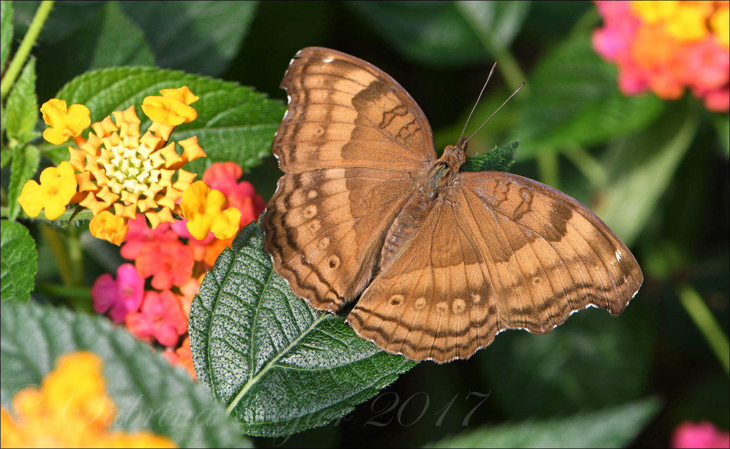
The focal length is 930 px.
A gripper closing on the yellow lantana flower cluster at (x=118, y=165) needs an opening of about 2.5 cm.
In this image, the depth of the dark green leaf at (x=279, y=347) is roughly 12.0 cm.
From the lens, the yellow lantana flower cluster at (x=118, y=165) is about 12.2 cm away.
By my estimate, the large green leaf at (x=217, y=111) is 13.6 cm from the camera.
